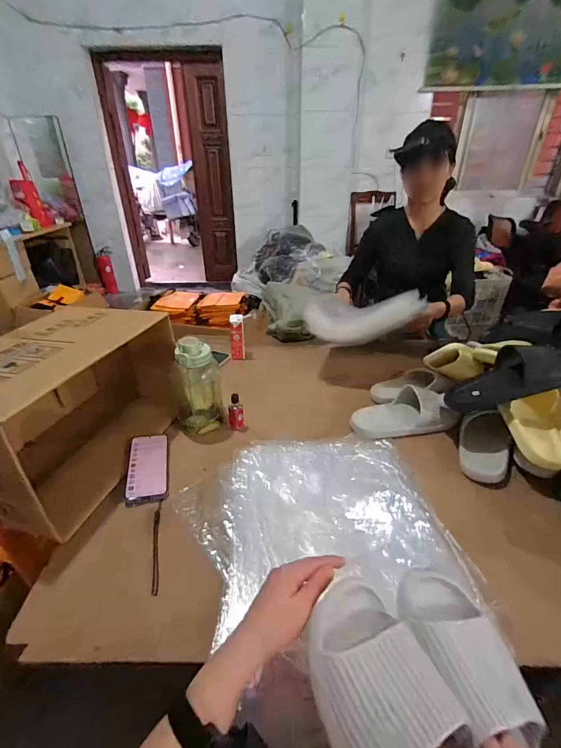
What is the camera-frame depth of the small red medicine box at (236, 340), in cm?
111.6
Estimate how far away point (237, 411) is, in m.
0.809
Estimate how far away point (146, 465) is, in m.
0.708
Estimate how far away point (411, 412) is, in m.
0.820
